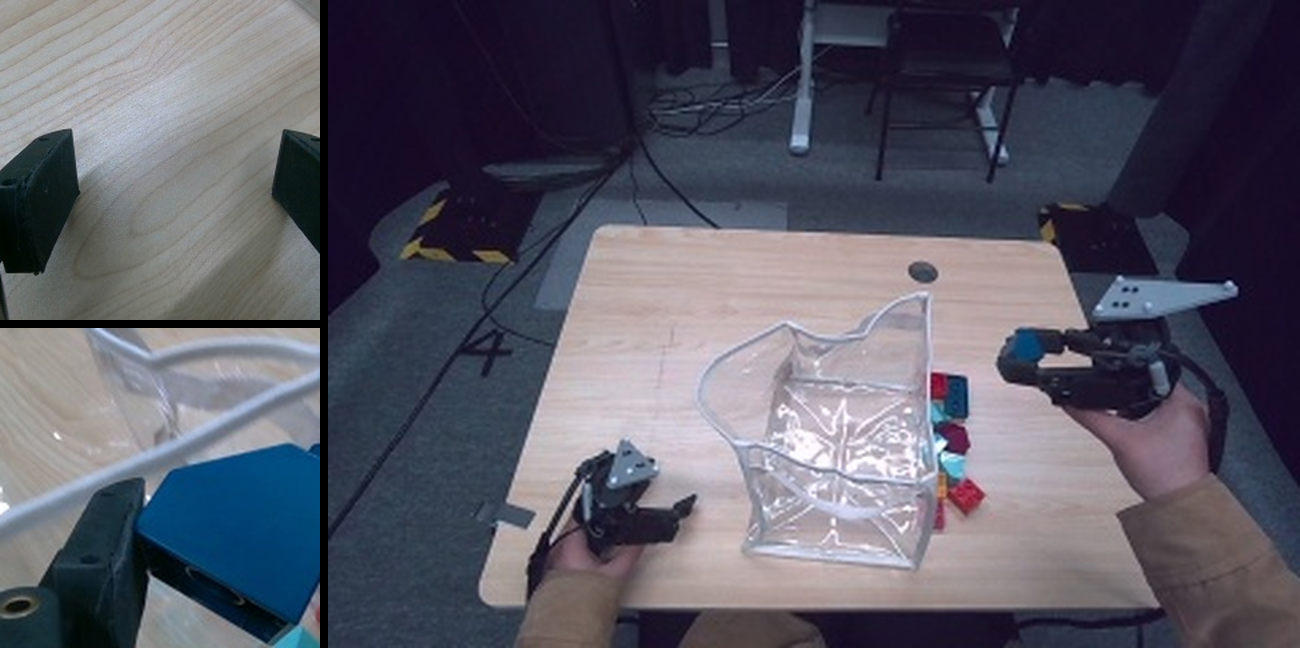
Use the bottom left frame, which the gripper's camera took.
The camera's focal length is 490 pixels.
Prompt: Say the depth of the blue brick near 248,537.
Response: 8.6 centimetres

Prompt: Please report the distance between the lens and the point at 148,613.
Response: 36.2 centimetres

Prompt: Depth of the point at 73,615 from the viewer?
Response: 7.4 centimetres

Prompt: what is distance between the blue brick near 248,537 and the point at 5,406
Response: 47.0 centimetres

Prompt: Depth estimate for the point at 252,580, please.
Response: 8.2 centimetres

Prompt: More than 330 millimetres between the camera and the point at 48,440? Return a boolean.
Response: True

